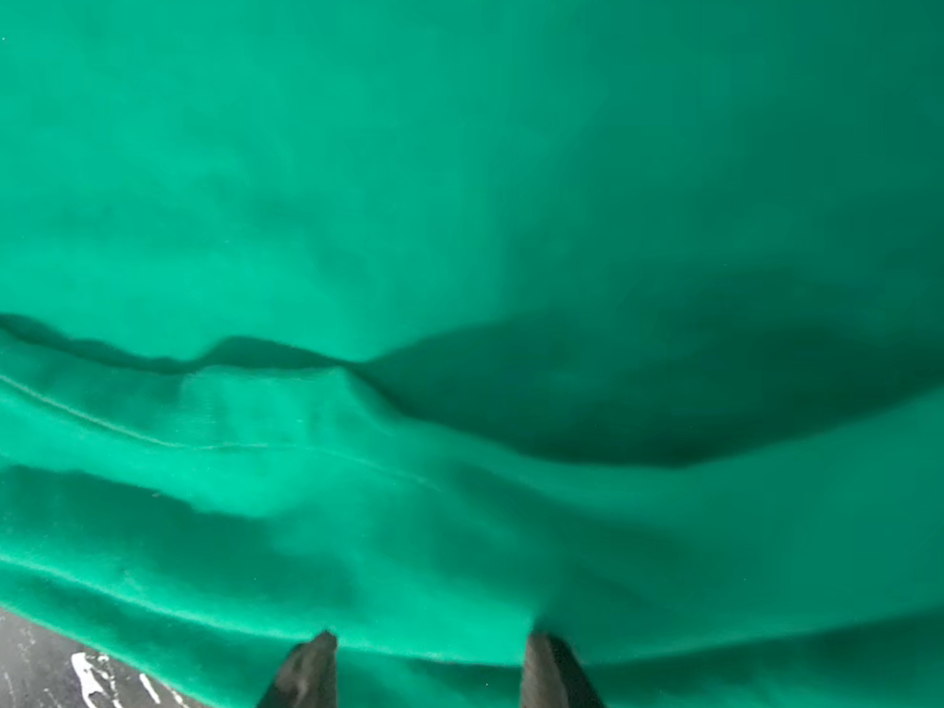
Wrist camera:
Query: how much sideways and how much vertical for the gripper to target the green cloth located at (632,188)
Result: right: 0.025 metres, up: 0.064 metres
Query: how far till the fingertips are even with the green cloth
Result: about 0.018 metres
